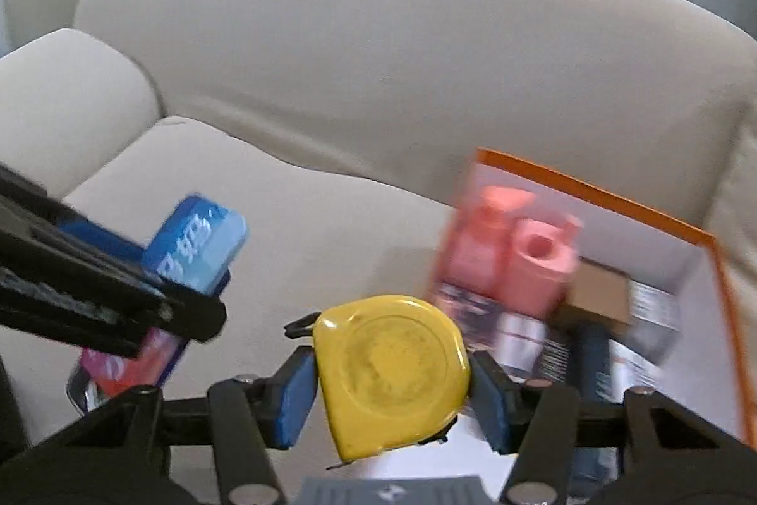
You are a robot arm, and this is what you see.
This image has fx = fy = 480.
- the pink pump bottle seen at (478, 258) camera depth (inches): 13.8
- the pink pump bottle seen at (478, 258) physical width (inches): 1.5
